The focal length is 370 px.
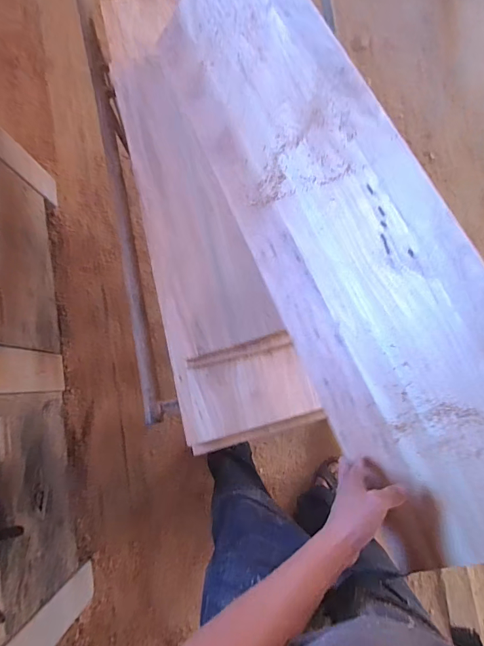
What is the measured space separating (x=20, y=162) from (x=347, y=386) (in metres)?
1.282

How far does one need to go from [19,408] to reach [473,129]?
1.823 meters

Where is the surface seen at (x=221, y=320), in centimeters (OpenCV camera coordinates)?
(-3.1, -0.2, 69.0)

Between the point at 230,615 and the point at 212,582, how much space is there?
317 mm

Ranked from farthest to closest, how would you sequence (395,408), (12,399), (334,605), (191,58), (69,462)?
(69,462), (12,399), (191,58), (395,408), (334,605)

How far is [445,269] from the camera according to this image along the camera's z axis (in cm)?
48.6

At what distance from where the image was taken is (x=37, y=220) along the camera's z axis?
131.0 centimetres

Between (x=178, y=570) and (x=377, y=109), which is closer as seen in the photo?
(x=377, y=109)

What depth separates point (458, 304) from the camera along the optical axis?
47.3cm

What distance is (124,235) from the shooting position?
88.0cm

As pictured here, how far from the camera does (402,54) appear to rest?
157.4cm

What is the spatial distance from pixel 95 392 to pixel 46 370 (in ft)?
0.699

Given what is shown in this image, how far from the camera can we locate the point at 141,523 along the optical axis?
129.5cm

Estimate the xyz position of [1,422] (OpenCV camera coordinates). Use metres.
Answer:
(-0.576, 0.246, 0.980)

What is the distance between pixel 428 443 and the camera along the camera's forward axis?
0.500 m

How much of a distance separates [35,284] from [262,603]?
114.7cm

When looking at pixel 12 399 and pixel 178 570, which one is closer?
pixel 12 399

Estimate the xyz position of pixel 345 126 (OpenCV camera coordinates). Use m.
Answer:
(0.168, -0.308, 0.588)

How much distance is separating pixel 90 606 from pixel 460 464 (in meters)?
1.335

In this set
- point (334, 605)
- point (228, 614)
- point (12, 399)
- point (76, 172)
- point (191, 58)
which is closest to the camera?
point (228, 614)

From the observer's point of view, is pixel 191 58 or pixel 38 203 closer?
pixel 191 58

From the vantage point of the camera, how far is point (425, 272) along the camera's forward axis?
1.659ft

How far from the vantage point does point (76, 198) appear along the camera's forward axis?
58.72 inches
